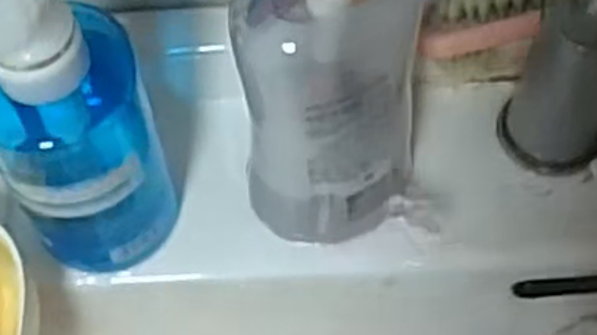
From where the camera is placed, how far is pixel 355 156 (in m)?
0.391

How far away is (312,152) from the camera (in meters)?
0.376

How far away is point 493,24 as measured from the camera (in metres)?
0.432

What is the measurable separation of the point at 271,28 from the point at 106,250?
0.149 m

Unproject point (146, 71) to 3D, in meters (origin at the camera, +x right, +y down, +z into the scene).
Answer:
(-0.074, -0.047, 0.463)

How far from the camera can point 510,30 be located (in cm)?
43.2

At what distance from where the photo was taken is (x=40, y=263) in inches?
17.46

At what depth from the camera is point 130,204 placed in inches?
16.93

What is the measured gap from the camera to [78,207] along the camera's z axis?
15.50 inches

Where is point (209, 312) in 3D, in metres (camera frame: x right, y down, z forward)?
(-0.051, 0.082, 0.550)

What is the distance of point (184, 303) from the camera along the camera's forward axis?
547mm

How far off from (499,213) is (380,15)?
0.684 feet

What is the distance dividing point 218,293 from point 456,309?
134mm

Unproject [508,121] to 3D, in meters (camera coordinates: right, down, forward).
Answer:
(0.101, -0.023, 0.466)

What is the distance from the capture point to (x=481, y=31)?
433 millimetres
